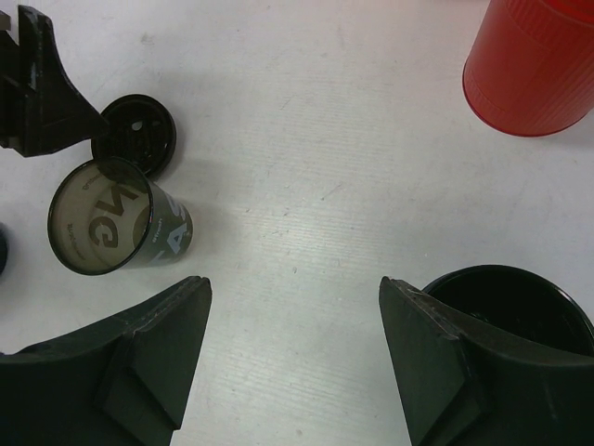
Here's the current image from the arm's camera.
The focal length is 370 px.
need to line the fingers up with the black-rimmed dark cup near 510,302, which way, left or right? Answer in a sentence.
The lateral correction needed for the black-rimmed dark cup near 510,302 is to the right.

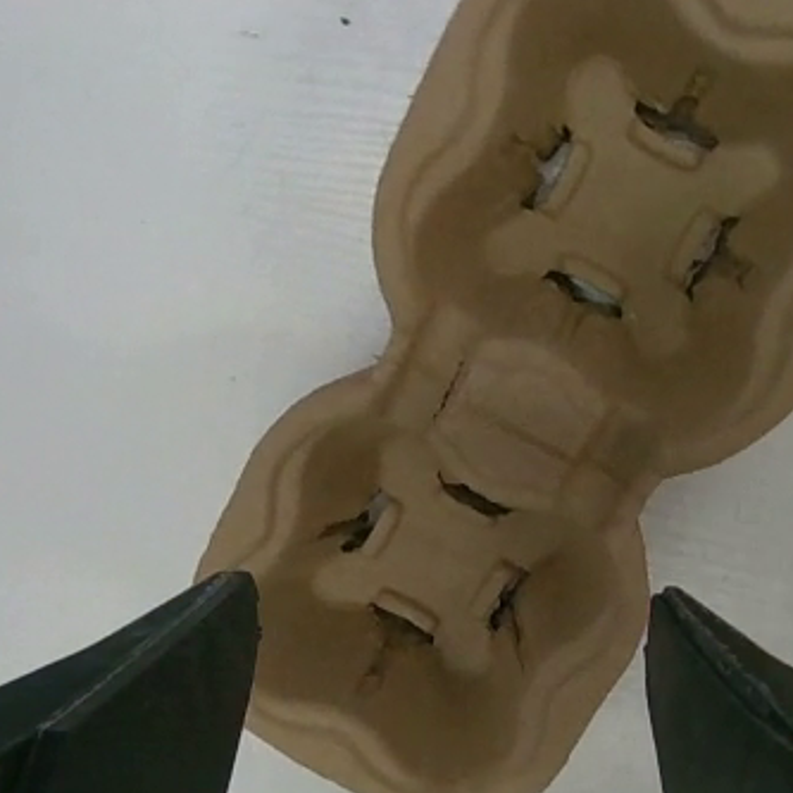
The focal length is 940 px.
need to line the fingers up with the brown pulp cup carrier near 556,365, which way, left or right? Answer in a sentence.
The lateral correction needed for the brown pulp cup carrier near 556,365 is to the right.

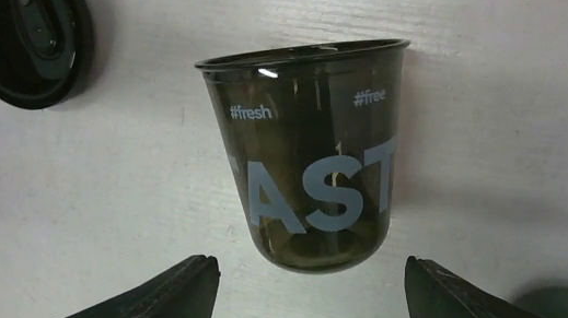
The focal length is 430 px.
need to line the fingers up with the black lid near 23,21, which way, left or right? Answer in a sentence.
The lateral correction needed for the black lid near 23,21 is to the left.

